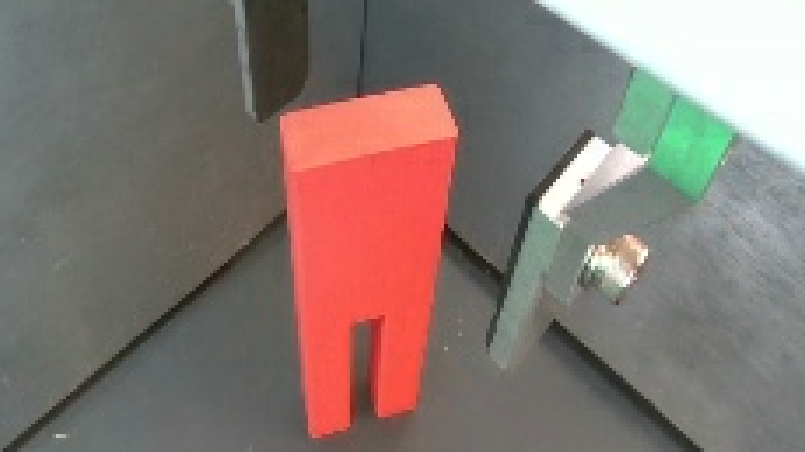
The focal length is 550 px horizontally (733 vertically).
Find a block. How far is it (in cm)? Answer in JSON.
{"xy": [369, 180], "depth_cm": 20.3}
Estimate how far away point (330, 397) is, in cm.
28.8
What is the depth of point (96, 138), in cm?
31.7
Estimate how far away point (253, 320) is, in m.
0.349
